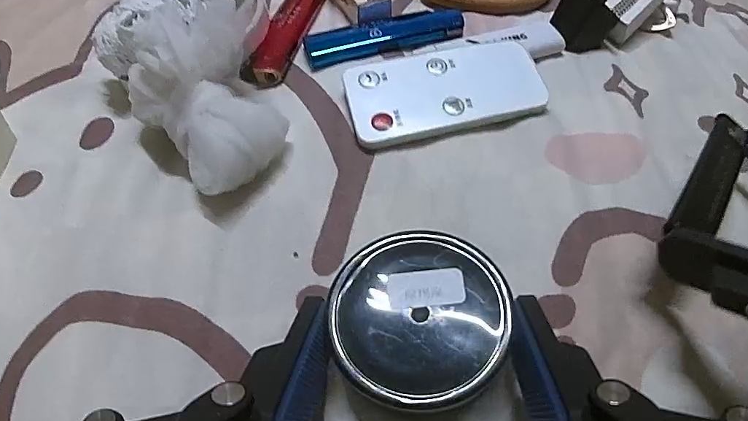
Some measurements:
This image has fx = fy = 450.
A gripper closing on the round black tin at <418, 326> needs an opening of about 1.8 in.
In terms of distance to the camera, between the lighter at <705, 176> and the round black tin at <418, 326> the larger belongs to the lighter.
